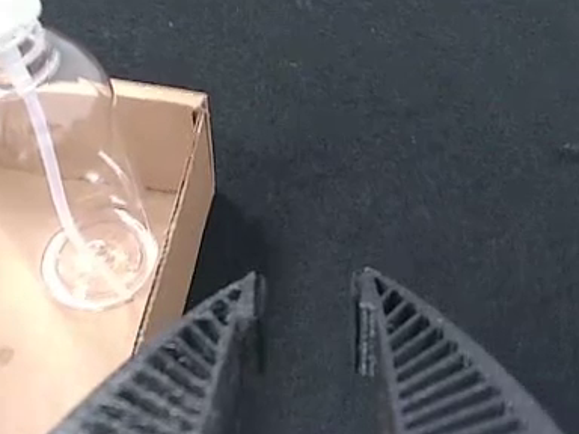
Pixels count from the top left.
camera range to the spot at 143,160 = 25 cm
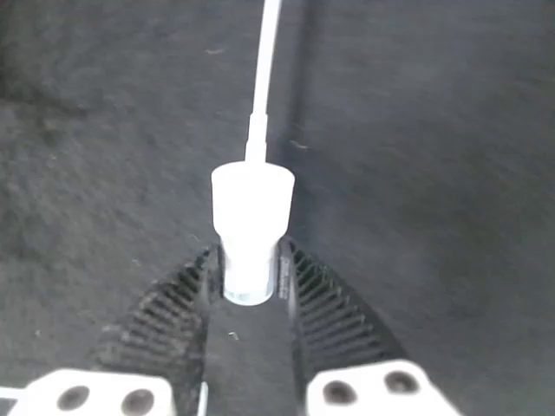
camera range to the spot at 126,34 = 12 cm
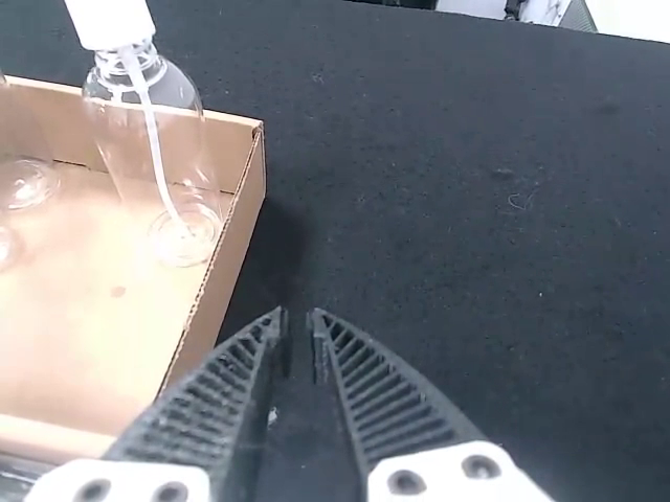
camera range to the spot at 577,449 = 22 cm
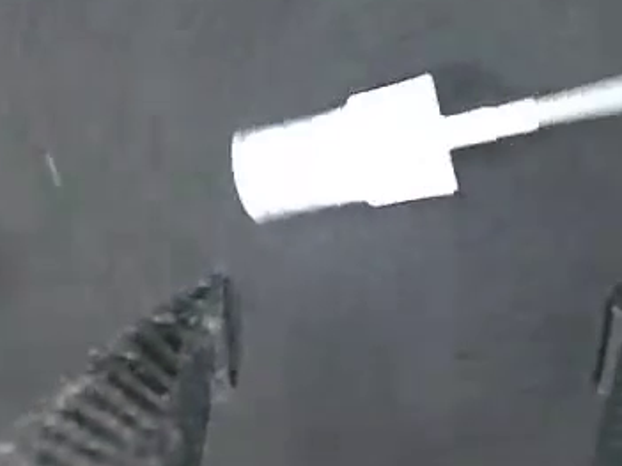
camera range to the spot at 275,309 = 19 cm
